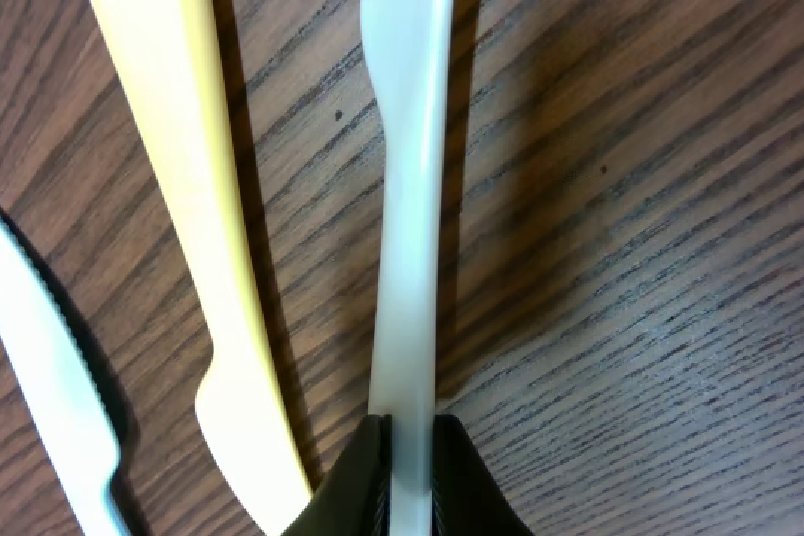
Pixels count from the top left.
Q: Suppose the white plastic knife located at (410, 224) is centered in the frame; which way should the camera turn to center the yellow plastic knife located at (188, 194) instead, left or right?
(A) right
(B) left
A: (B)
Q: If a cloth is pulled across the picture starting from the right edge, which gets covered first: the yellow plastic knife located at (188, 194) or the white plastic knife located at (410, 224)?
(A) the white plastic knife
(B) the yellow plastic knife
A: (A)
